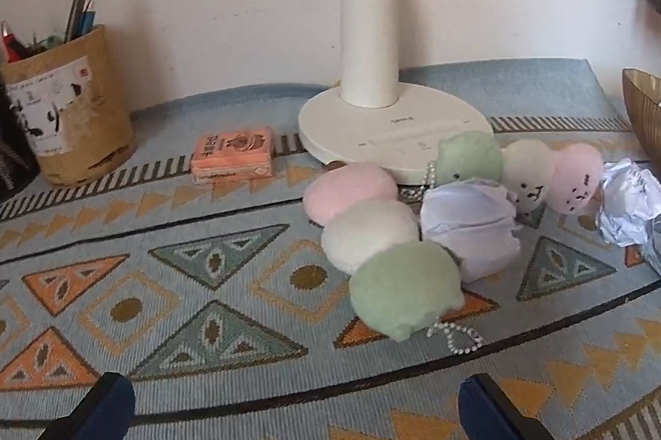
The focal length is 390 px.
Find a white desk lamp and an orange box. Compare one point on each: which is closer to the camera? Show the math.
White desk lamp: pixel (377, 120), depth ~ 28.3 cm
Orange box: pixel (222, 156), depth ~ 25.7 cm
Depths: 25.7 < 28.3
Closer: orange box
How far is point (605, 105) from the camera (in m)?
0.336
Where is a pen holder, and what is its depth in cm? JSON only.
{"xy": [64, 94], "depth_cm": 23.6}
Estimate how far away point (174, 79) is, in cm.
33.3
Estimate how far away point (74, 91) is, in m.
0.240
